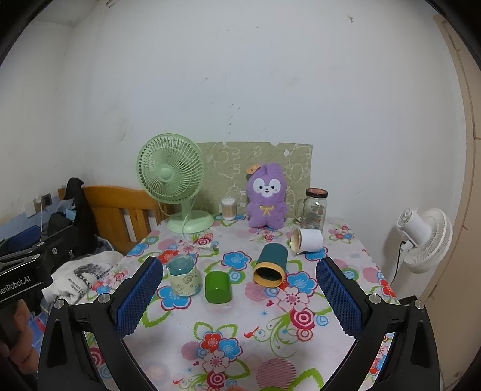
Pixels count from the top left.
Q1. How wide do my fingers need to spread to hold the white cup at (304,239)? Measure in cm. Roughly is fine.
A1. Roughly 6 cm.

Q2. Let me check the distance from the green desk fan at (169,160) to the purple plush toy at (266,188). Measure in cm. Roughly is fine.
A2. Roughly 32 cm.

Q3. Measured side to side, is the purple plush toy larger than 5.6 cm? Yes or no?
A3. Yes.

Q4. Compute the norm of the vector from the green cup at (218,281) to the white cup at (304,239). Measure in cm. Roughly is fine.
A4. Roughly 24 cm.

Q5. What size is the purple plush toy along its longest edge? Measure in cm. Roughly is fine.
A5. Roughly 21 cm.

